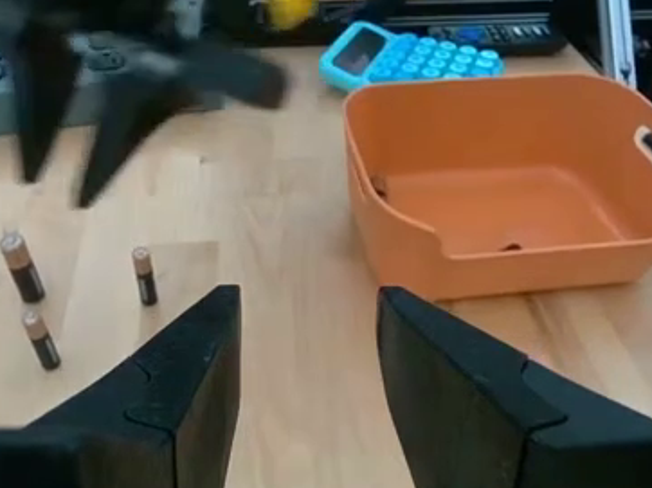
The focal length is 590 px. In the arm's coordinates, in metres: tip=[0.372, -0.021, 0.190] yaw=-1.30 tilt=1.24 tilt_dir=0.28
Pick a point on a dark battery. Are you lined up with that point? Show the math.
Dark battery: at (18, 260)
Going straight down, the gripper lands: below the picture
Error right in the picture ≈ -0.159 m
Error up in the picture ≈ 0.170 m
Picture right, in the arm's axes = (cos(yaw), sin(yaw)) = (cos(-1.30), sin(-1.30)) = (0.267, -0.964)
Picture up, in the arm's axes = (-sin(yaw), cos(yaw)) = (0.964, 0.267)
Move = error right * picture right + error up * picture up = -0.159 * (0.267, -0.964) + 0.170 * (0.964, 0.267) = (0.121, 0.199) m
New position = tip + move = (0.372, -0.021) + (0.121, 0.199) = (0.493, 0.178) m
Distance to move = sqrt(0.121^2 + 0.199^2) = 0.233 m
Lined up (within 0.02 m)? 0.233 >= 0.02, so no
